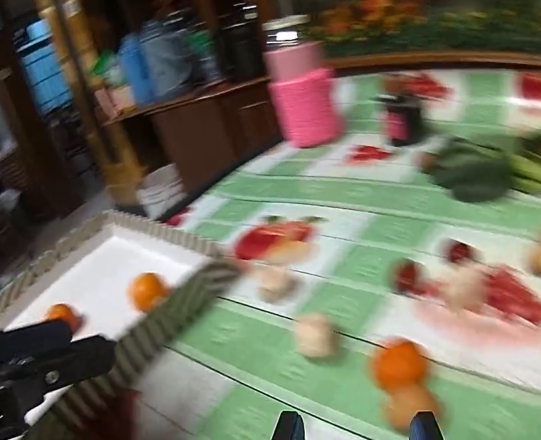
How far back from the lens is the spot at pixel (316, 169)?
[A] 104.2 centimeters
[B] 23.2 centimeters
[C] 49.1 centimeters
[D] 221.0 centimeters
C
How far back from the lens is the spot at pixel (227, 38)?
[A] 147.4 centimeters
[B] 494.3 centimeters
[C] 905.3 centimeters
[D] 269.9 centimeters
A
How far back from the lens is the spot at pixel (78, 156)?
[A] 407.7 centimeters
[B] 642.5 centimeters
A
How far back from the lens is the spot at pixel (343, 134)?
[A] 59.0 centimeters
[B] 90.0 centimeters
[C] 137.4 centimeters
A
